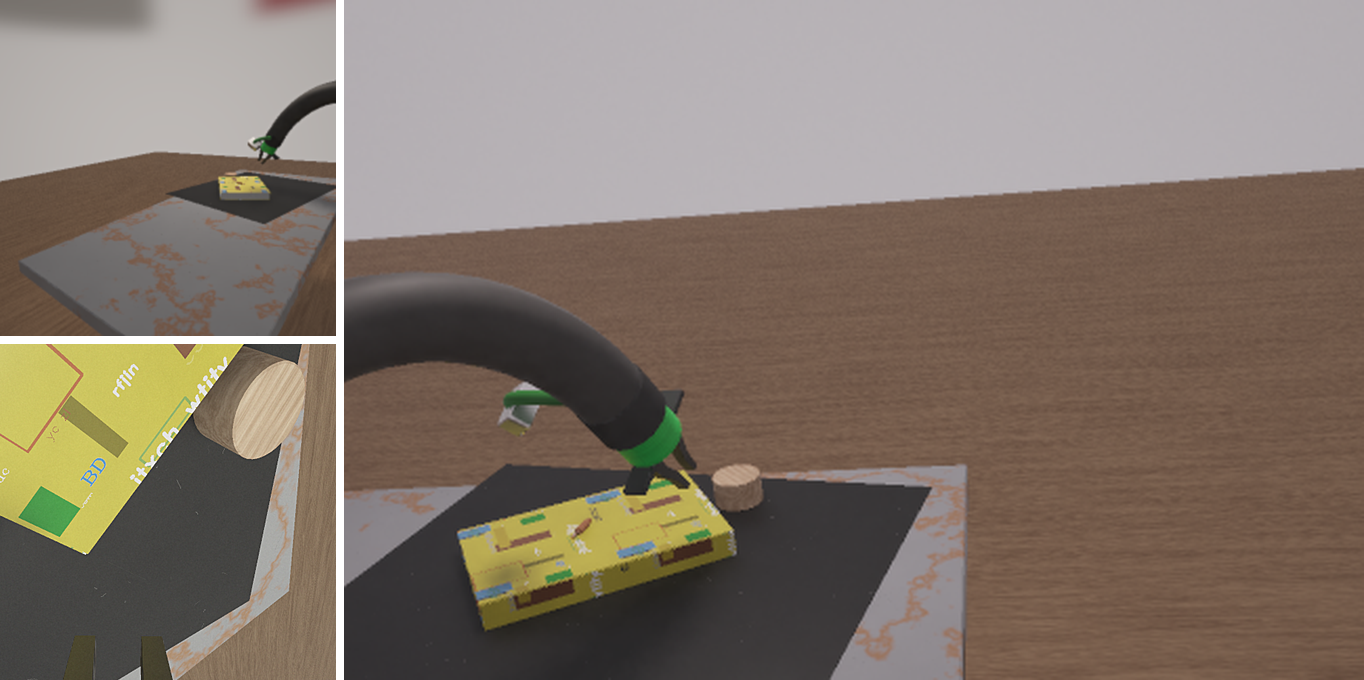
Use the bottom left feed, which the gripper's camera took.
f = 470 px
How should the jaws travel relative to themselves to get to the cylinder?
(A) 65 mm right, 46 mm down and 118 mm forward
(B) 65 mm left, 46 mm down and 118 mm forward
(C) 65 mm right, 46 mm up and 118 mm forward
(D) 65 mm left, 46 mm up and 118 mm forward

C

